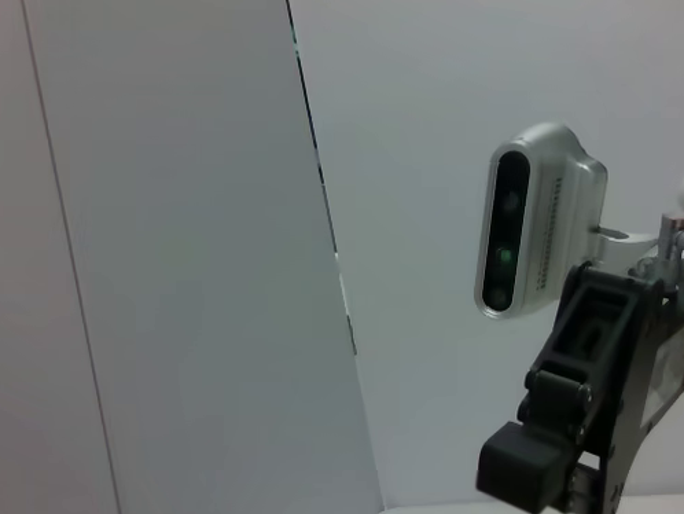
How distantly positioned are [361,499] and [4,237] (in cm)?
49.9

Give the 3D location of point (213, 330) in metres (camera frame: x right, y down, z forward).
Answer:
(-0.108, 0.062, 0.699)

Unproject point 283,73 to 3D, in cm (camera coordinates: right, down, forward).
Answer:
(-6.3, -19.7, 90.3)

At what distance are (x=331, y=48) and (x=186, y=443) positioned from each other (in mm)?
482

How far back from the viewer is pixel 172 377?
25.18 inches

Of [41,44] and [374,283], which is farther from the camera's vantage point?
[374,283]

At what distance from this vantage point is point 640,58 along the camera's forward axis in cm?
79.9

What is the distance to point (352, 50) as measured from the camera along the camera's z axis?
916mm

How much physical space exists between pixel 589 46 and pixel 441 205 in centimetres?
20.6

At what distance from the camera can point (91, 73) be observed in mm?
626

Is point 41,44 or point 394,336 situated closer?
point 41,44

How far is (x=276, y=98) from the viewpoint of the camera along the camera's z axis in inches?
34.53

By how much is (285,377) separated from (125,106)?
29.1 centimetres

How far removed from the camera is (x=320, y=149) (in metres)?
0.93

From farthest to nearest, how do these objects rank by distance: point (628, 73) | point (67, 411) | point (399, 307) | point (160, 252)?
1. point (399, 307)
2. point (628, 73)
3. point (160, 252)
4. point (67, 411)

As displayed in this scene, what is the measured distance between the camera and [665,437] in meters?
0.80

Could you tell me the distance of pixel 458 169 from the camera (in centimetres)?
87.1

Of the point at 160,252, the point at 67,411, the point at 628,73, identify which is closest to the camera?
the point at 67,411

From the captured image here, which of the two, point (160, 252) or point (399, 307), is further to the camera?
point (399, 307)

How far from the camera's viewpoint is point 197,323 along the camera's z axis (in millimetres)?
681

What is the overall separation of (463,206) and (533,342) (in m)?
0.15

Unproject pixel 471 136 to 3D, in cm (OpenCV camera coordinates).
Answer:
(13.2, -12.3, 86.5)

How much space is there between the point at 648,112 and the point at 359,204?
0.30m
